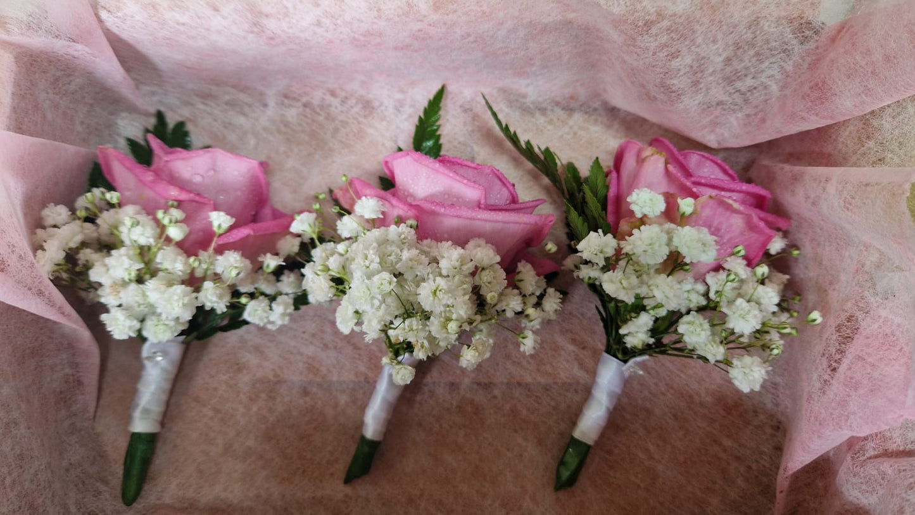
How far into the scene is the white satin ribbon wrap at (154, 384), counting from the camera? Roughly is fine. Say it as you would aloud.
two hundred twenty millimetres
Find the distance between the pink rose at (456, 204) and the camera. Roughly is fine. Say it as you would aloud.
one hundred ninety-eight millimetres
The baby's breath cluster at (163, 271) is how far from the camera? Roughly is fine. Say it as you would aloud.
one hundred ninety-eight millimetres
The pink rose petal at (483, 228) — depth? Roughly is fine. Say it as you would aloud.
one hundred ninety-two millimetres
